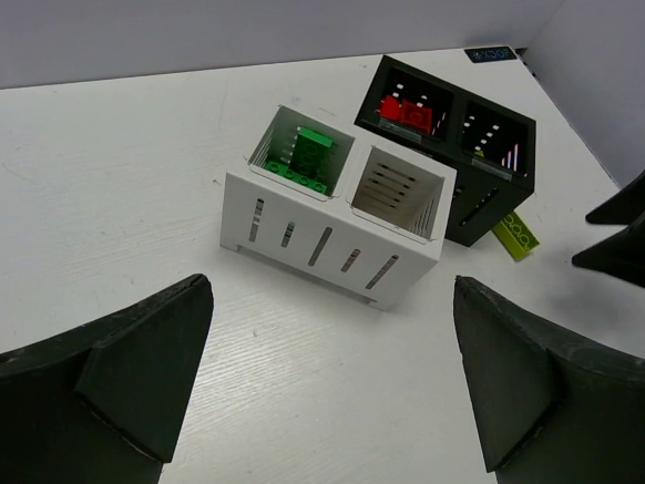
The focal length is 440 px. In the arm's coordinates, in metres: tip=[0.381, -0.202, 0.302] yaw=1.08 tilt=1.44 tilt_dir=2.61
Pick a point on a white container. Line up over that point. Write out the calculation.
White container: pixel (368, 235)
Going straight down, the gripper lands at: (245, 417)
Error right in the picture ≈ 0.072 m
Error up in the picture ≈ 0.126 m
Picture right, in the arm's axes = (cos(yaw), sin(yaw)) = (cos(1.08), sin(1.08)) = (0.471, 0.882)
Picture up, in the arm's axes = (-sin(yaw), cos(yaw)) = (-0.882, 0.471)
Move = error right · picture right + error up · picture up = 0.072 · (0.471, 0.882) + 0.126 · (-0.882, 0.471) = (-0.077, 0.123) m
New position = tip + move = (0.381, -0.202) + (-0.077, 0.123) = (0.304, -0.079) m
Distance to move = √((-0.077)² + 0.123²) = 0.145 m
Already lined up (within 0.02 m)? 0.145 ≥ 0.02, so no
